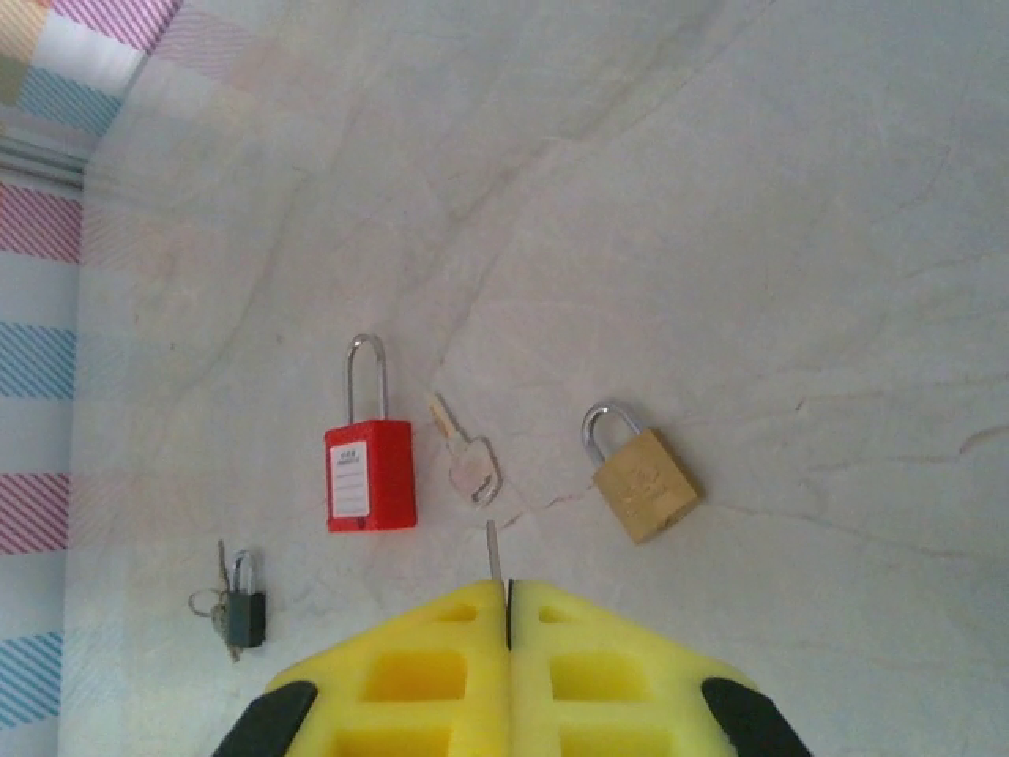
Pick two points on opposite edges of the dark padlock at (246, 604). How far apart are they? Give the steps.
Physical span ≈ 5.1 cm
Endpoints: (245, 647), (248, 551)
Span in the image = sqrt((248 - 245)^2 + (647 - 551)^2) = 96 px
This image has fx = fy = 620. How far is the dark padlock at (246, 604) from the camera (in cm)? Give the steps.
Distance from the camera = focal length * physical span / span in the image = 620 * 5.1 / 96 = 32.9 cm
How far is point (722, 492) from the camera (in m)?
0.169
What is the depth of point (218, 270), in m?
0.429
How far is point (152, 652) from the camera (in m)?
0.458
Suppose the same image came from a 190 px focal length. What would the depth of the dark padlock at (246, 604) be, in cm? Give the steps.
Distance from the camera = focal length * physical span / span in the image = 190 * 5.1 / 96 = 10.1 cm
